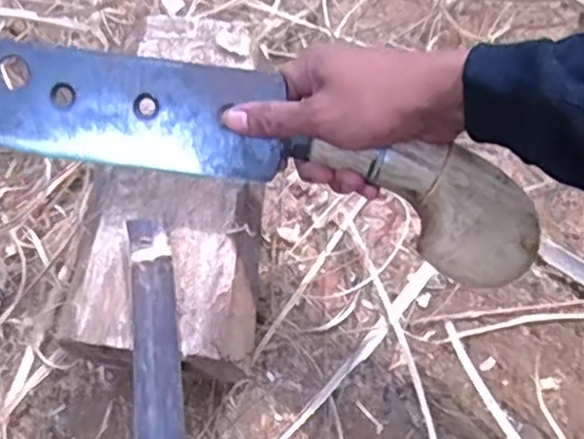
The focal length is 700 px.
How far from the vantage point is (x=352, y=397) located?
56.6 cm

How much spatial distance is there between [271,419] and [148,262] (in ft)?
0.614

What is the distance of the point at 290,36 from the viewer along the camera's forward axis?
72.8cm

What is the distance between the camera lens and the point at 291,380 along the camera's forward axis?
569 millimetres

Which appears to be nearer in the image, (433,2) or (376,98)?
(376,98)

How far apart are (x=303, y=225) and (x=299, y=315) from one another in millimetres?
86

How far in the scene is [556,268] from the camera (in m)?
0.616

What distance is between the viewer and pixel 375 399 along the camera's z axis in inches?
22.34

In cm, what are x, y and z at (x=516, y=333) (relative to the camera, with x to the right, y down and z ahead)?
(18.6, 9.5, 58.9)

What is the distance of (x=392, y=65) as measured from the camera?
395 millimetres

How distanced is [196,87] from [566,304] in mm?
373

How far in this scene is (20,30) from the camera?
70.8cm

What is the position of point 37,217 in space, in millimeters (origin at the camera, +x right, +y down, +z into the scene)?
(-222, -2, 603)

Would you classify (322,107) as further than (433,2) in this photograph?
No

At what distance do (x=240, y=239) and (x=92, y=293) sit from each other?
0.106 metres

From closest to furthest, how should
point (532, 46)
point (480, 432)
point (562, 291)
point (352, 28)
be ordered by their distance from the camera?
point (532, 46) → point (480, 432) → point (562, 291) → point (352, 28)

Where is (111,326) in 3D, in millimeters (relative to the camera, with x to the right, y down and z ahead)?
(-115, 68, 442)

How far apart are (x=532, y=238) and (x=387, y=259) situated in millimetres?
195

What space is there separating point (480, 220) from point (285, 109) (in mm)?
135

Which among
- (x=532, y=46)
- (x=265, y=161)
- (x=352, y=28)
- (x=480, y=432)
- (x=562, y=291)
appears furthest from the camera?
(x=352, y=28)

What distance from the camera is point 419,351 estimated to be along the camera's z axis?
22.96 inches

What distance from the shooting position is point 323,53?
1.358ft
